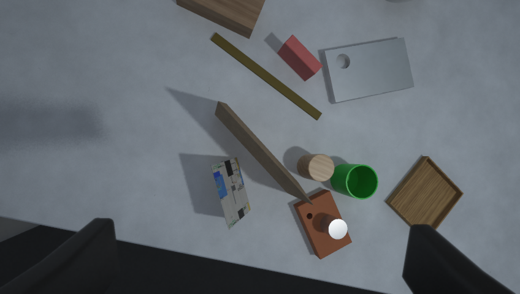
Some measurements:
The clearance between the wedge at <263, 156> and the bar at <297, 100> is 5.2 centimeters.
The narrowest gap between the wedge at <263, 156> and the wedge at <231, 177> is 1.6 centimeters.
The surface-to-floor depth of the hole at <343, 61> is 0.9 centimeters.
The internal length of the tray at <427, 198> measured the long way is 8.1 centimeters.
